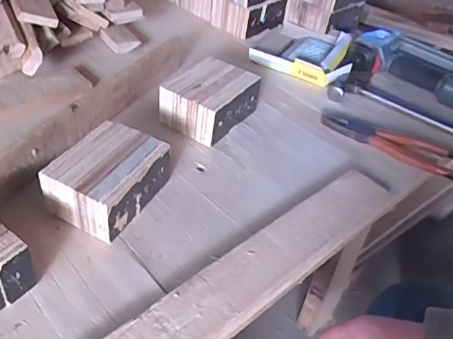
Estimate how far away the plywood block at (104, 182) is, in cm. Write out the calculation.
Opposite edges: (144, 133), (63, 220)
True size ≈ 13.6 cm
Size in pixels = √((144 − 63)² + (220 − 133)²) = 119 px
Focal length ≈ 480 px
Depth = focal length × true size / size in pixels = 480 × 13.6 / 119 = 54.9 cm
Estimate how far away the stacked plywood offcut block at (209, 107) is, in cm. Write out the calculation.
Opposite edges: (158, 101), (257, 101)
True size ≈ 14.0 cm
Size in pixels = 257 − 158 = 99 px
Depth = focal length × true size / size in pixels = 480 × 14.0 / 99 = 67.9 cm
